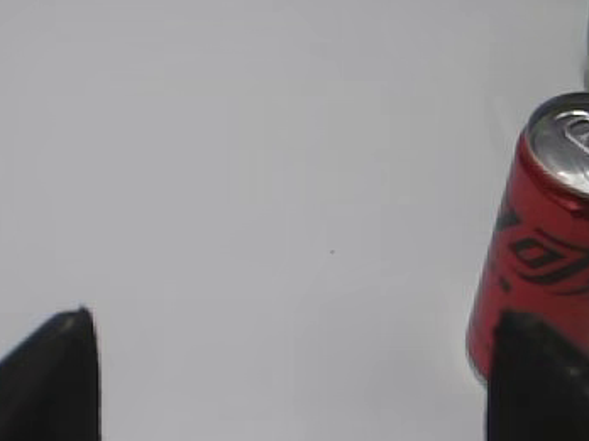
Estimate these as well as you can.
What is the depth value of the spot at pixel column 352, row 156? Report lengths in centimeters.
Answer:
48.5 centimeters
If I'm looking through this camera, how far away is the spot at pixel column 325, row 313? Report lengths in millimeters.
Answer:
415 millimeters
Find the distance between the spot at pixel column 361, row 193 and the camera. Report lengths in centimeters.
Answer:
46.7 centimeters
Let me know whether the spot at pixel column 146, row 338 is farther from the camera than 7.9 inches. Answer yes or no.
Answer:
yes
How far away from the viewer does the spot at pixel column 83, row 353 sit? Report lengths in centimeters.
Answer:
11.1 centimeters
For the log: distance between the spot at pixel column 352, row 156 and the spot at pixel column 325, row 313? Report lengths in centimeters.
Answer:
11.1 centimeters
